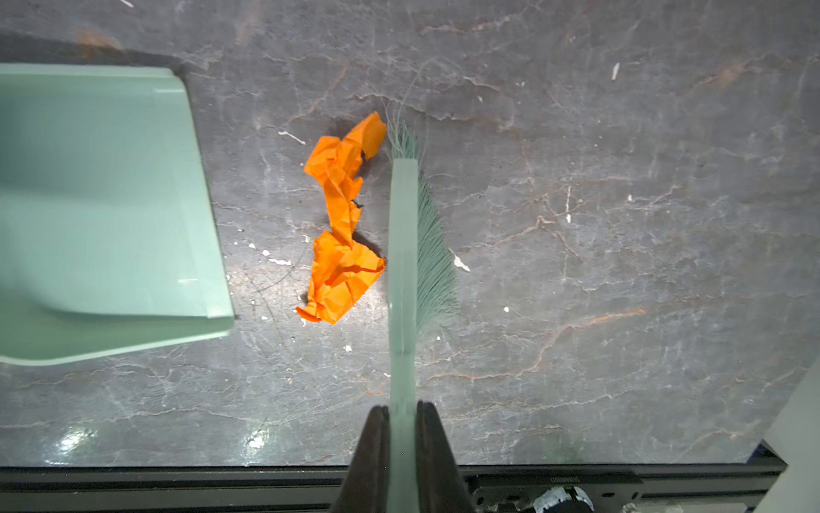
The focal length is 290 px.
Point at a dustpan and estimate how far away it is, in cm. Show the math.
Pixel: (112, 271)
Endpoints: (116, 66), (116, 353)
Size in the image = 353 − 66 = 287 px
True size ≈ 16.2 cm
Distance from the camera = focal length × true size / size in the image = 290 × 16.2 / 287 = 16.4 cm
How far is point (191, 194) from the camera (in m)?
0.171
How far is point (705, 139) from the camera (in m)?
0.205
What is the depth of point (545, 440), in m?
0.279
